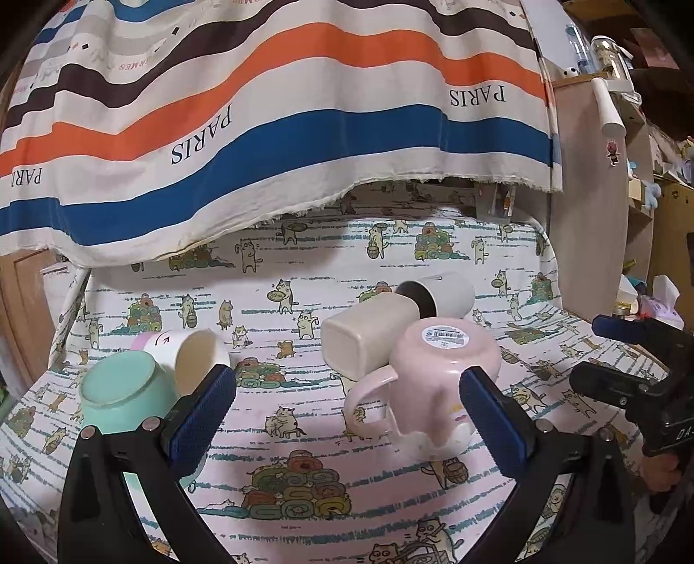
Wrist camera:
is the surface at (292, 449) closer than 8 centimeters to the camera No.
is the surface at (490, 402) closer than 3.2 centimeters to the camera No.
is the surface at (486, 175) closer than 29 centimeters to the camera No.
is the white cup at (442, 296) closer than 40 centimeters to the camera Yes.
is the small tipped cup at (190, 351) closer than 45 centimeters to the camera Yes.
